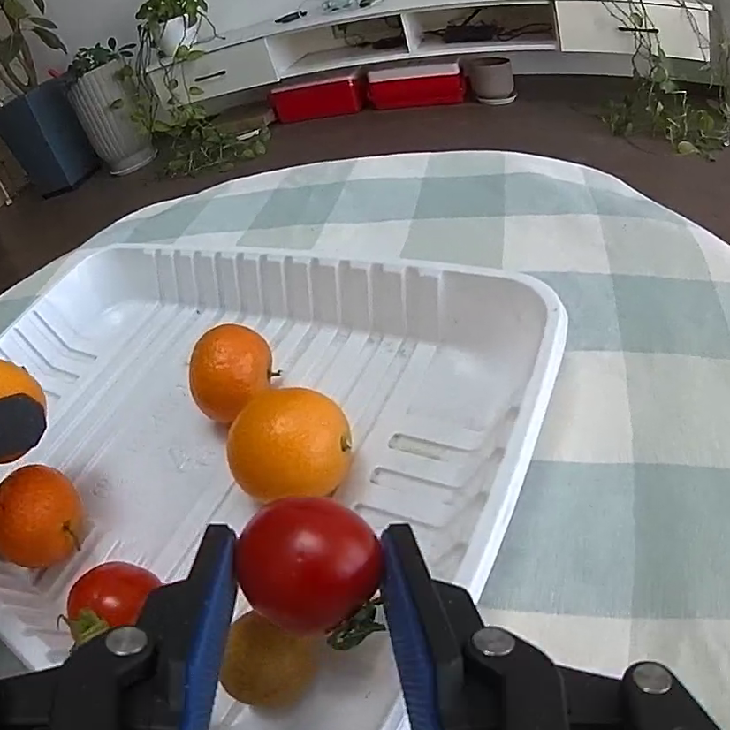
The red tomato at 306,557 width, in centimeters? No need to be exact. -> 3 cm.
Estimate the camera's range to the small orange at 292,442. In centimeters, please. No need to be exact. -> 16 cm.
